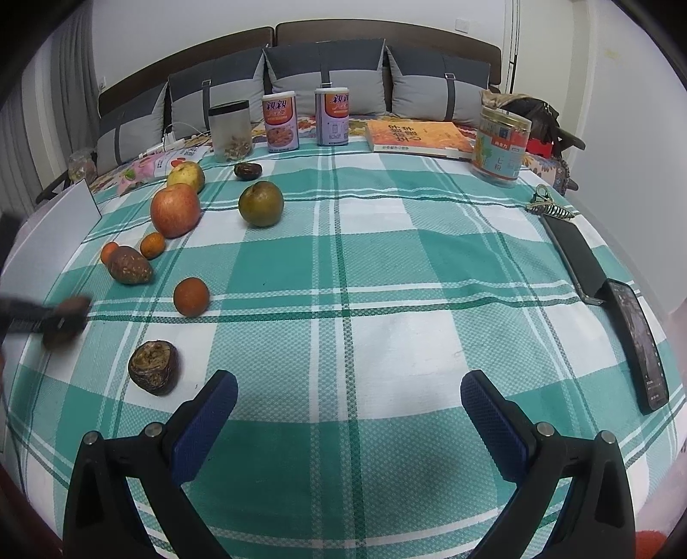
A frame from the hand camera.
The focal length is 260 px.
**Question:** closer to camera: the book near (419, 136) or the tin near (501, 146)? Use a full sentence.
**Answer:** Measured from the camera, the closer of the book near (419, 136) and the tin near (501, 146) is the tin.

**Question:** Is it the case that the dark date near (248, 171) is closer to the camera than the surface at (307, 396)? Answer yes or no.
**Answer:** no

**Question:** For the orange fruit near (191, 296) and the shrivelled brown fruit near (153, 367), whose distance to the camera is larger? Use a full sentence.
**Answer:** Between the orange fruit near (191, 296) and the shrivelled brown fruit near (153, 367), the object deeper in the scene is the orange fruit.

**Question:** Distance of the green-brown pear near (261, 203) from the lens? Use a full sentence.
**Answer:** The camera is separated from the green-brown pear near (261, 203) by 24 centimeters.

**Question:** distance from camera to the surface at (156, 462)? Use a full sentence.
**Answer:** The range from the camera to the surface at (156, 462) is 5 centimeters.

